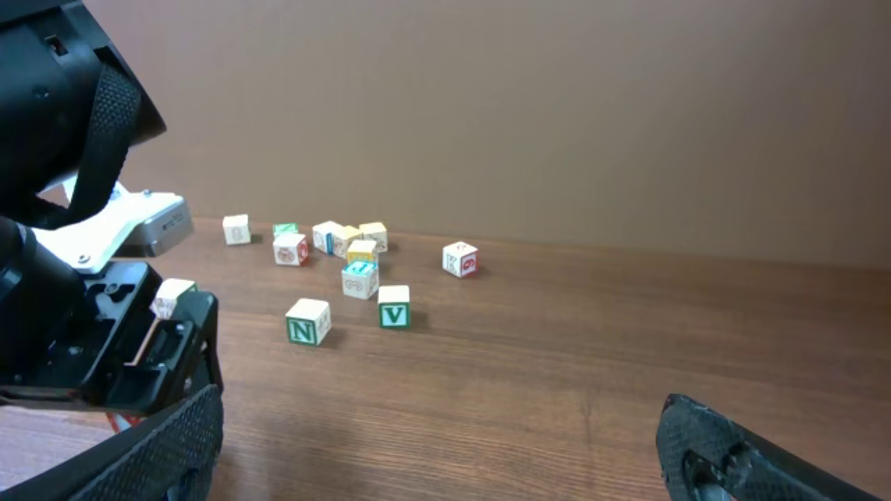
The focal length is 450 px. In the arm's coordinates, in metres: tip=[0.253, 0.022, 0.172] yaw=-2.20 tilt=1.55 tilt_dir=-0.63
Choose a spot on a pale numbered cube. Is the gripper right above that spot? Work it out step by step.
Pale numbered cube: pixel (359, 276)
Where the gripper would land: below the picture
Error right in the picture ≈ -0.083 m
Error up in the picture ≈ 0.349 m
Picture right, in the arm's axes = (cos(yaw), sin(yaw)) = (cos(-2.20), sin(-2.20)) = (-0.589, -0.808)
Picture up, in the arm's axes = (-sin(yaw), cos(yaw)) = (0.808, -0.589)
Move = error right * picture right + error up * picture up = -0.083 * (-0.589, -0.808) + 0.349 * (0.808, -0.589) = (0.331, -0.138) m
New position = tip + move = (0.253, 0.022) + (0.331, -0.138) = (0.584, -0.116) m
Distance to move = sqrt(0.331^2 + (-0.138)^2) = 0.359 m
Lined up (within 0.02 m)? 0.359 >= 0.02, so no
